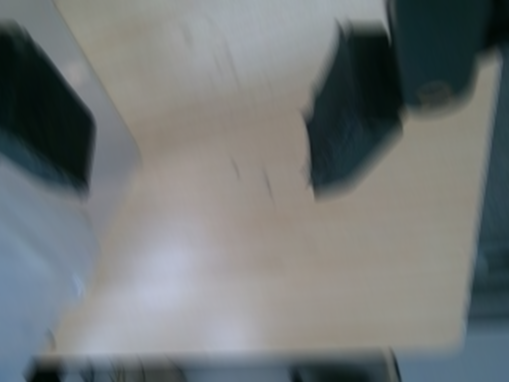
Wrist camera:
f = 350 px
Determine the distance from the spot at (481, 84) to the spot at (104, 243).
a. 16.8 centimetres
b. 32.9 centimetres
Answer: b. 32.9 centimetres
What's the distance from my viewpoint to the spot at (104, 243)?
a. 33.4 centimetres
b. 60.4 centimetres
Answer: a. 33.4 centimetres
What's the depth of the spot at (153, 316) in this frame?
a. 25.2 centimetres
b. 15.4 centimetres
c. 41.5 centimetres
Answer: c. 41.5 centimetres
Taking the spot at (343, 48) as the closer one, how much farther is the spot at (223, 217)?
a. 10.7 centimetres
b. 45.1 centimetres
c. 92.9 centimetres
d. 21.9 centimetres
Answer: d. 21.9 centimetres
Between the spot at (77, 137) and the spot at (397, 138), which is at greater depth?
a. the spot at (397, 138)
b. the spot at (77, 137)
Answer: a. the spot at (397, 138)
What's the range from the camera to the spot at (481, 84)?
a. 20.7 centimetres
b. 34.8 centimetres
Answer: a. 20.7 centimetres
